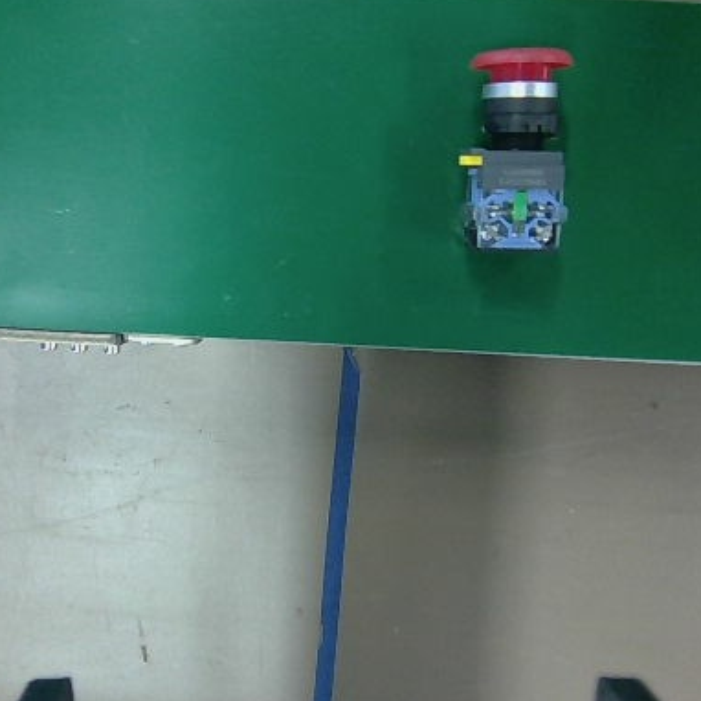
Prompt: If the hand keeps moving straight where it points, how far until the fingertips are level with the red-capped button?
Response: roughly 20.6 cm

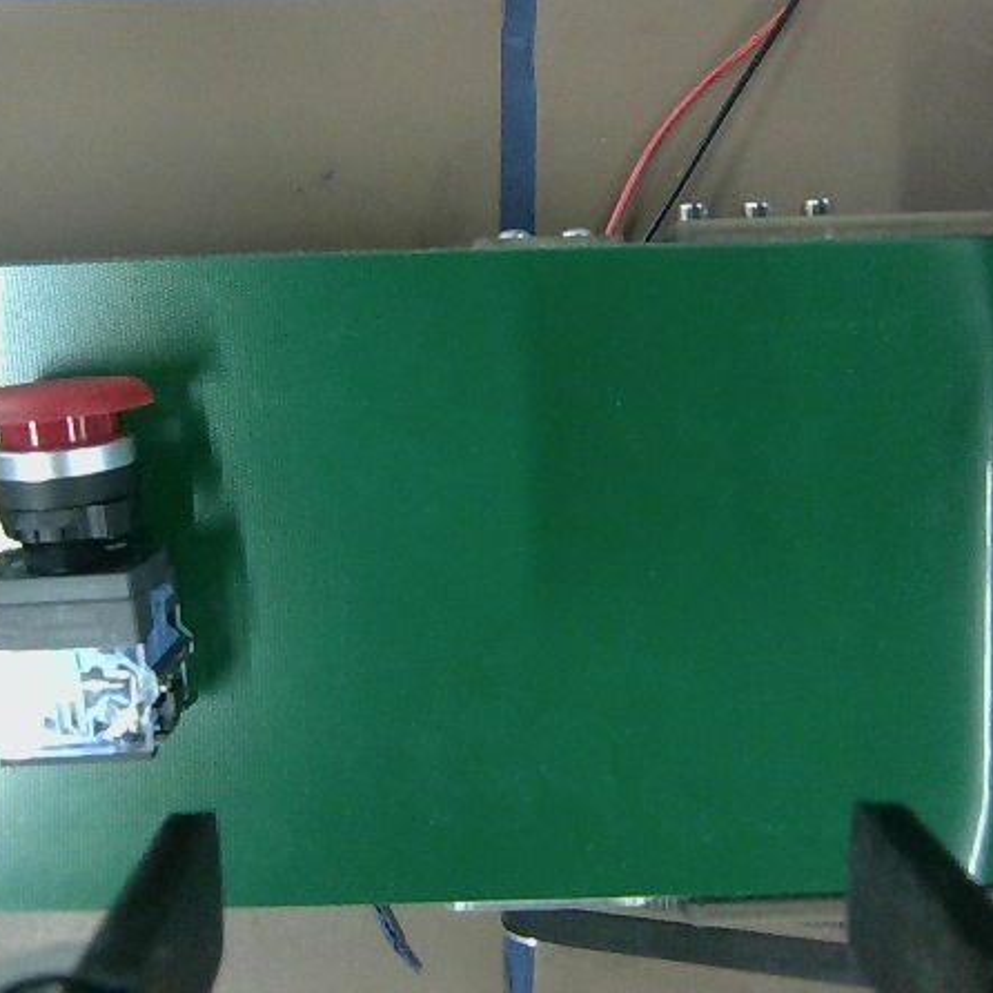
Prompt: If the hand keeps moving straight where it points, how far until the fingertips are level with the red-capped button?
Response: roughly 6.2 cm

